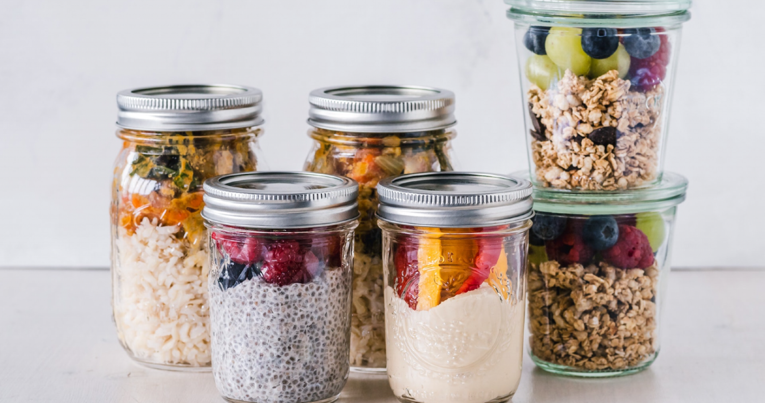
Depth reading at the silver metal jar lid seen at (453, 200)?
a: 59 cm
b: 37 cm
a
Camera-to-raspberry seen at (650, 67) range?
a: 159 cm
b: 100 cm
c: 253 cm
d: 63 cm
d
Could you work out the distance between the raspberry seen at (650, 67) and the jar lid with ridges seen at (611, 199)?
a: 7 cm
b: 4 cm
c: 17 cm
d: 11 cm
a
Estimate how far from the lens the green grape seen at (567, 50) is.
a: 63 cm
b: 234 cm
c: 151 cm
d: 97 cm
a
